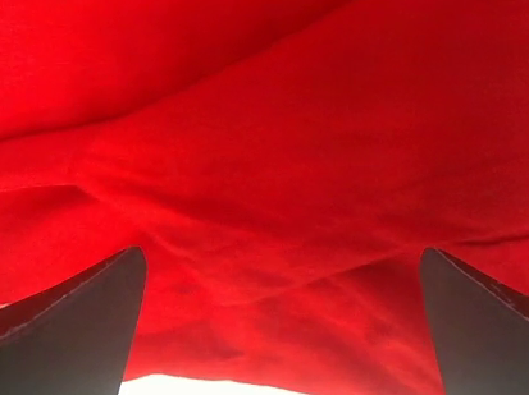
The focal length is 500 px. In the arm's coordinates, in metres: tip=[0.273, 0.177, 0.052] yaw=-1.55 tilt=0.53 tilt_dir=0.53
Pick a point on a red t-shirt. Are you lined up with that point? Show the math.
Red t-shirt: pixel (283, 92)
Spot straight below the gripper: (309, 209)
Gap right in the picture ≈ -0.010 m
Gap up in the picture ≈ 0.041 m
Picture right, in the arm's axes = (cos(yaw), sin(yaw)) = (cos(-1.55), sin(-1.55)) = (0.021, -1.000)
Picture up, in the arm's axes = (-sin(yaw), cos(yaw)) = (1.000, 0.021)
Move = gap right × picture right + gap up × picture up = -0.010 × (0.021, -1.000) + 0.041 × (1.000, 0.021) = (0.041, 0.011) m
New position = tip + move = (0.273, 0.177) + (0.041, 0.011) = (0.314, 0.188) m
Distance to move = √(0.041² + 0.011²) = 0.042 m
Lined up (within 0.02 m)? 0.042 ≥ 0.02, so no
